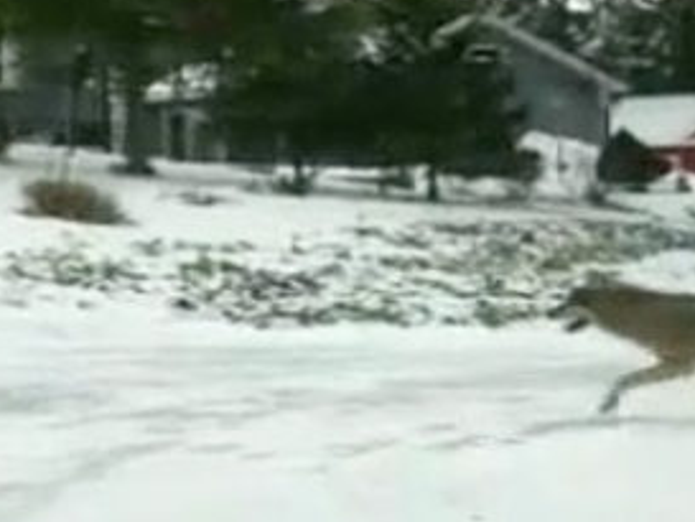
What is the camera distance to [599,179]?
60.3ft

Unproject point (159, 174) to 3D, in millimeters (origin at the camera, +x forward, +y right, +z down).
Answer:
(18179, -973, -449)

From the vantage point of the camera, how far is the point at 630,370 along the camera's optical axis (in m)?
10.3

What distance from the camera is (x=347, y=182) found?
19.0 metres

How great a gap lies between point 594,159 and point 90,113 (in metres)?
2.72

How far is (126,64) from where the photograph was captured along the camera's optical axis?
59.3 feet

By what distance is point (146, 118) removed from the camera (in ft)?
62.5

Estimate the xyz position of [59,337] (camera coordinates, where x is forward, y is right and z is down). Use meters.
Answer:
(11.86, -0.97, 0.26)

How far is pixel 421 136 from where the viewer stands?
18709 mm

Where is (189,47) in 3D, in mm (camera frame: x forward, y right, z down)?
(18610, -834, -1137)

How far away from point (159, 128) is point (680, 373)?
10441 mm

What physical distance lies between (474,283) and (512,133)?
5.34 m

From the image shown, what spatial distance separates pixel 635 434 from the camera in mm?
8578

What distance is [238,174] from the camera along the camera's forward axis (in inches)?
749

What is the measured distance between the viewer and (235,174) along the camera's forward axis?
19.0 meters
